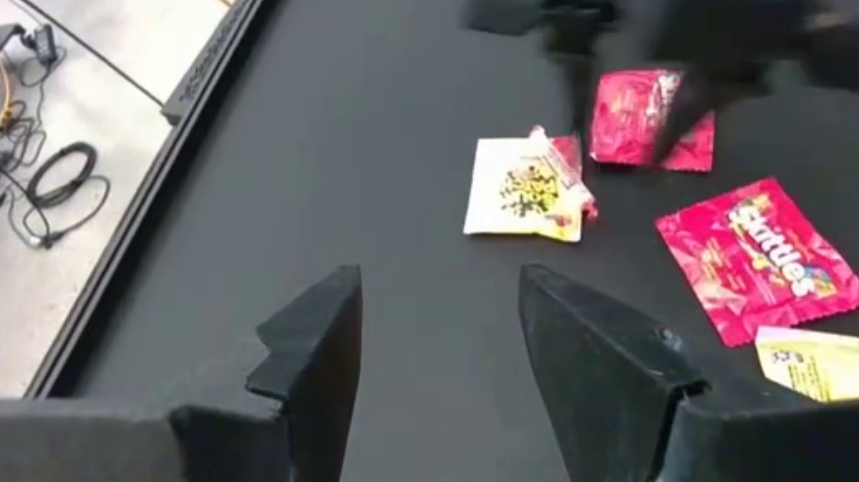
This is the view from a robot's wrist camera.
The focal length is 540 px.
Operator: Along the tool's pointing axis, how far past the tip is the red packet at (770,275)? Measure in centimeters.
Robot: 16.5
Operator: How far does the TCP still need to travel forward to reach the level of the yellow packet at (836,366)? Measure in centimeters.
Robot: 11.9
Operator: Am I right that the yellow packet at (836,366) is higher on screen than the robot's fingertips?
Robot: no
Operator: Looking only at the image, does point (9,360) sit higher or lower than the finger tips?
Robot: lower
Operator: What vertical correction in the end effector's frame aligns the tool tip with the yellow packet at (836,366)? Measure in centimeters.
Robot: down: 10.6
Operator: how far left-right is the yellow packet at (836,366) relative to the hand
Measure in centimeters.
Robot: right: 20.4
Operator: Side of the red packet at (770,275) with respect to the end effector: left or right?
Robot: right
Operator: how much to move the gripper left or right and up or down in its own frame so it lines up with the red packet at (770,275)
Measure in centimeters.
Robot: right: 19.6 / down: 8.1
